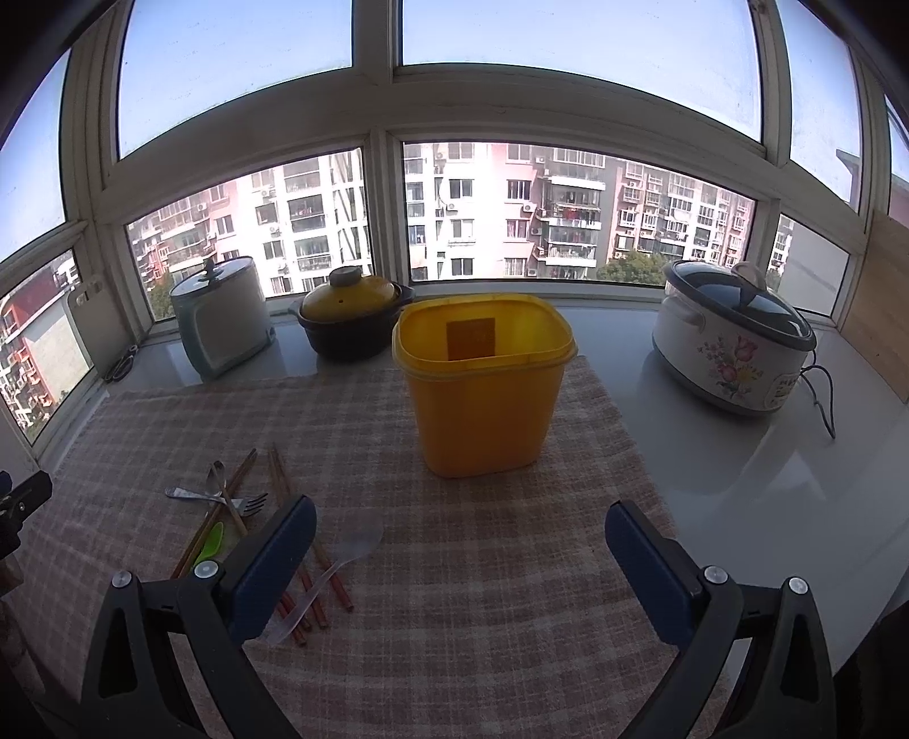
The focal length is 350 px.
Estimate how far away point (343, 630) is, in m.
0.216
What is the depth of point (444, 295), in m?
0.648
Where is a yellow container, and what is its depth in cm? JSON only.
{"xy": [484, 362], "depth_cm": 23.9}
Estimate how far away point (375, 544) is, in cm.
27.8
